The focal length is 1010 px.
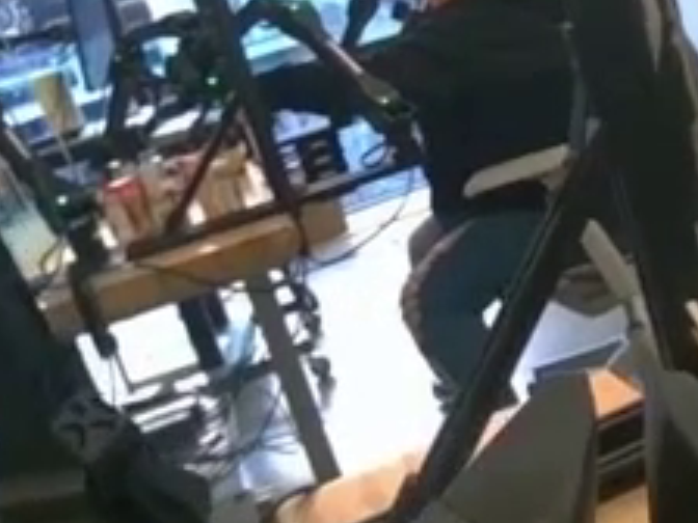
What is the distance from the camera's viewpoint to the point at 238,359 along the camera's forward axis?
304.2cm

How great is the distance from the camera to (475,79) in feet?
6.609

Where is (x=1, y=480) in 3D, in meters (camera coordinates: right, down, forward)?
(-0.181, 0.117, 0.583)

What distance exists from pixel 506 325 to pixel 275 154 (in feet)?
5.050

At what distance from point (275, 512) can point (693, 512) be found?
28.29 inches

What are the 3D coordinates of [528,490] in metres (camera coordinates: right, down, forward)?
(0.013, 0.017, 0.074)

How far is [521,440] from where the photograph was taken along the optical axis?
8.4 cm

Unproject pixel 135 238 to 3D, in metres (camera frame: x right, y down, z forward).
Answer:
(-0.398, -0.046, 2.052)

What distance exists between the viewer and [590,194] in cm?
60.2

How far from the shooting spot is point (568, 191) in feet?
1.994

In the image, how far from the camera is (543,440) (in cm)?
8.4

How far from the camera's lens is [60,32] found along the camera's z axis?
14.556ft

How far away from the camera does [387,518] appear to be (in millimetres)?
648

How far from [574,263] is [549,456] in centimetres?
53.8

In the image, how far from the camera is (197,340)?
10.352ft
